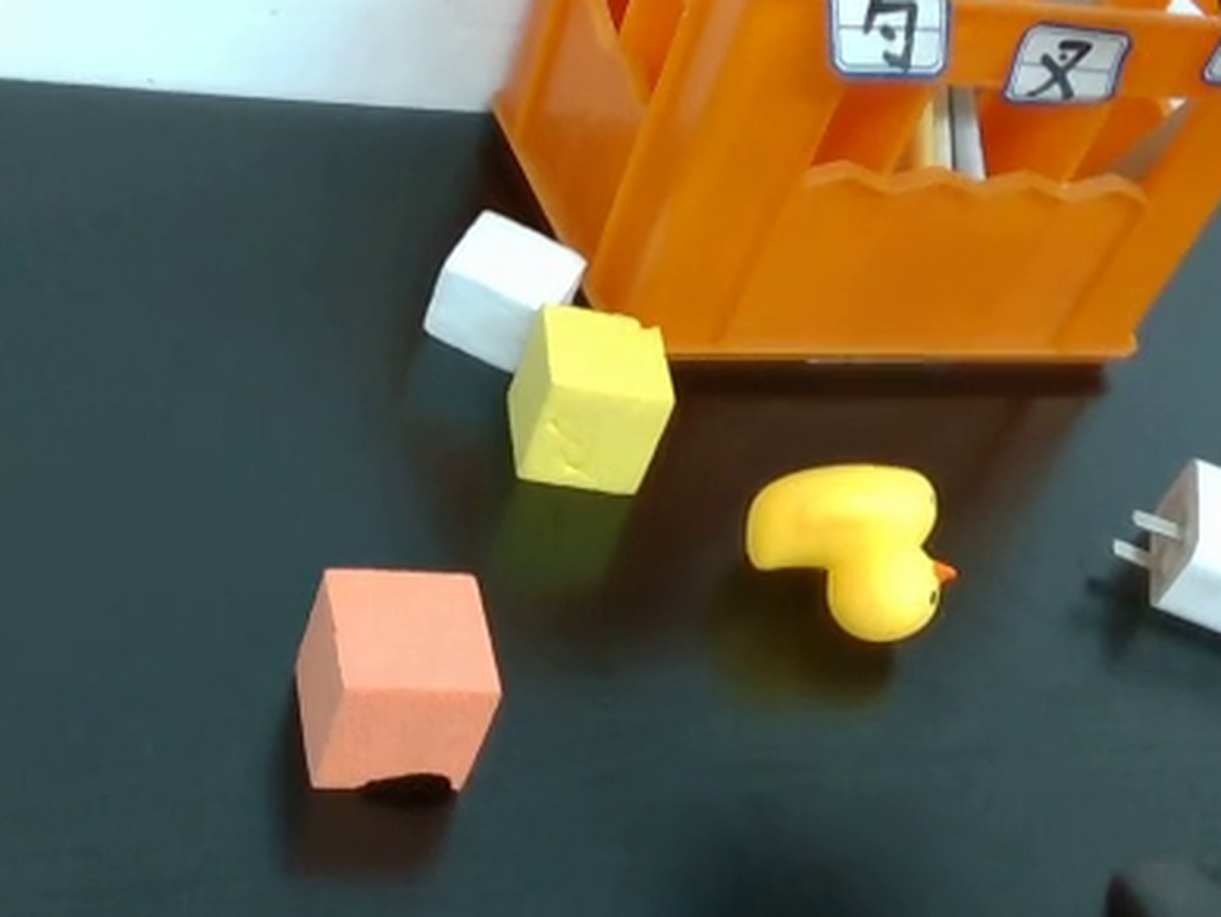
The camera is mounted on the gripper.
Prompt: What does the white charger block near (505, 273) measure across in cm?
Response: 3 cm.

